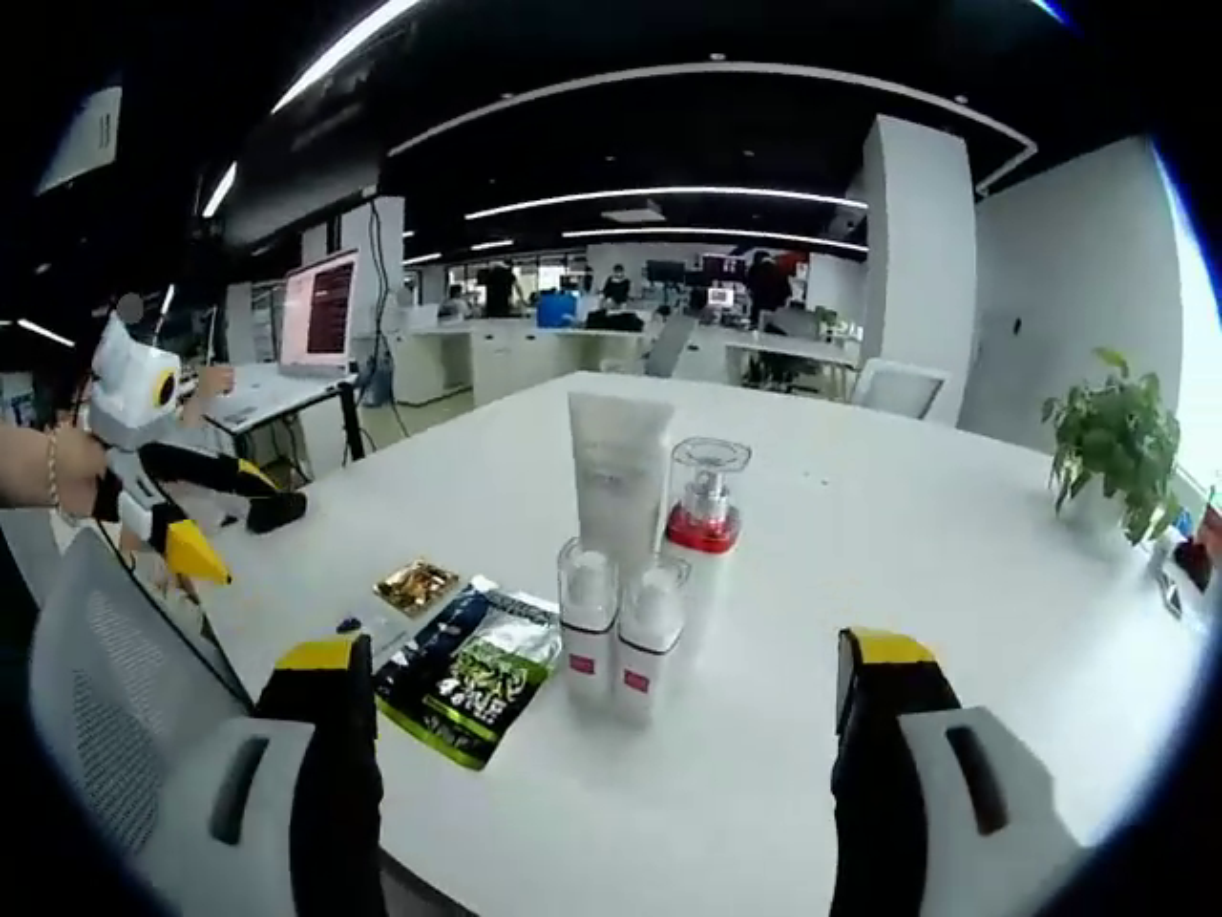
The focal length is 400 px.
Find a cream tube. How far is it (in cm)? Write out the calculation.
Position in the image: (621, 447)
Opposite edges: (576, 480), (664, 489)
Span in the image = sqrt((664 - 576)^2 + (489 - 480)^2) = 88 px
Physical span: about 5.0 cm
Depth = focal length * physical span / span in the image = 400 * 5.0 / 88 = 22.7 cm
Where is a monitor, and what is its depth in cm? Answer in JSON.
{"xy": [316, 344], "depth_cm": 63.4}
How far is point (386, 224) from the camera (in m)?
3.467
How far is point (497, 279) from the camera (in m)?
4.091
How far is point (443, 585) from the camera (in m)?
0.342
